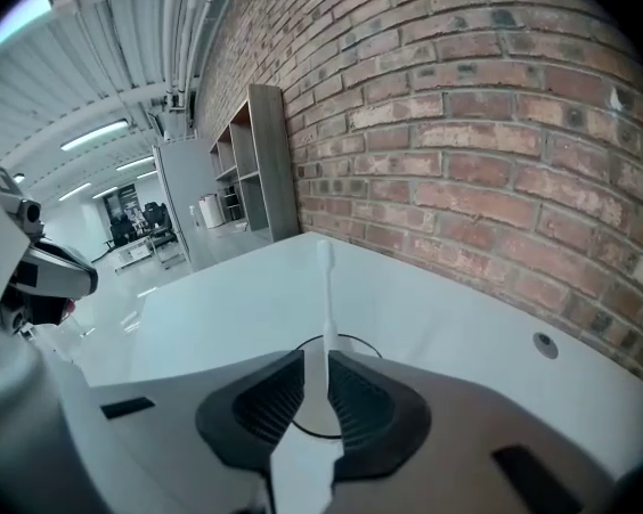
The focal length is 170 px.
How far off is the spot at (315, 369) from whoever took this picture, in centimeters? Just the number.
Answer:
18.7
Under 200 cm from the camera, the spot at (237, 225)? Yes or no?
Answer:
Yes.
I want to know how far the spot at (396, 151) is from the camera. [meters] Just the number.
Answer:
0.330
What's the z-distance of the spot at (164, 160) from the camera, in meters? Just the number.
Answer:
1.054
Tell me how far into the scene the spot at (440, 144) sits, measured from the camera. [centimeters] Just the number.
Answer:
25.9
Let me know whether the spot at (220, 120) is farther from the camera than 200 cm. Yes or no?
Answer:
No.
